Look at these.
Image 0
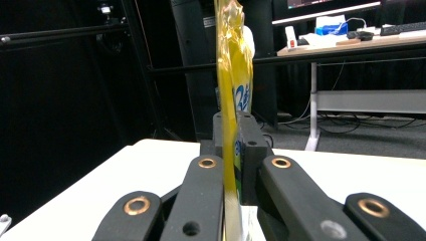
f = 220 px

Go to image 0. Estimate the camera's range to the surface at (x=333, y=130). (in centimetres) 175.5 centimetres
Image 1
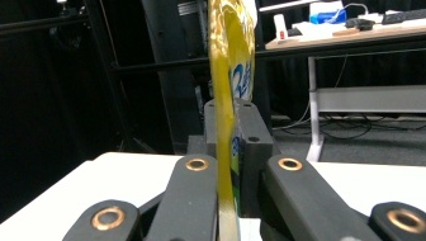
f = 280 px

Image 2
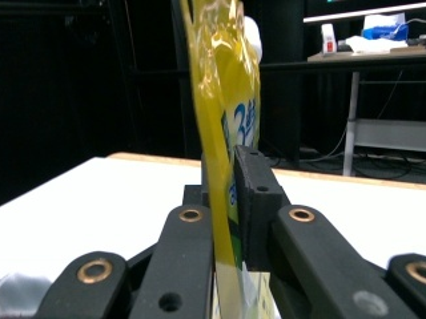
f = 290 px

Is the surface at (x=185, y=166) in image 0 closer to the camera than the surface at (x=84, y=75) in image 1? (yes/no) yes
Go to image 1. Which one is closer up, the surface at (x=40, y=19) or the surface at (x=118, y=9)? the surface at (x=40, y=19)
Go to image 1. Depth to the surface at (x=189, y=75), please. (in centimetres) 162.8 centimetres
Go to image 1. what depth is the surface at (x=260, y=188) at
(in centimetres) 8.1 centimetres
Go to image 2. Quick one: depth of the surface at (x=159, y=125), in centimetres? 161.5 centimetres
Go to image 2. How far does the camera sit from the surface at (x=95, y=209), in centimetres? 41.8 centimetres
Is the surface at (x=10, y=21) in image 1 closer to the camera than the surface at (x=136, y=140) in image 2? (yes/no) yes
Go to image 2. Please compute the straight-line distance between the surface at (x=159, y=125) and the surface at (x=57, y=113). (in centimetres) 54.9 centimetres
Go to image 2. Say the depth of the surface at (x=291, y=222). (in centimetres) 6.9 centimetres
